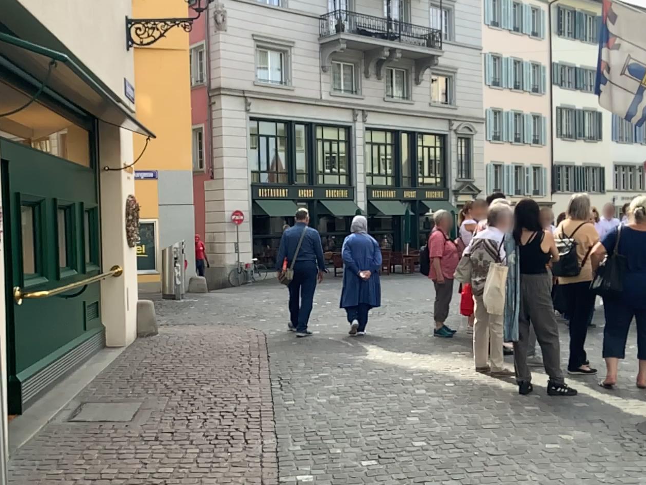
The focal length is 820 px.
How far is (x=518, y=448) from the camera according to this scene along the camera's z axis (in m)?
5.07

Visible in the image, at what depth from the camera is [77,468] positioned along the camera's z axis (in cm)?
481

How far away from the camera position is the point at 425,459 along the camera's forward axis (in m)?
4.91

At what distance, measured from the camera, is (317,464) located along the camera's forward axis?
4.96 m

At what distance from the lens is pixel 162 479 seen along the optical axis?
4.65 meters
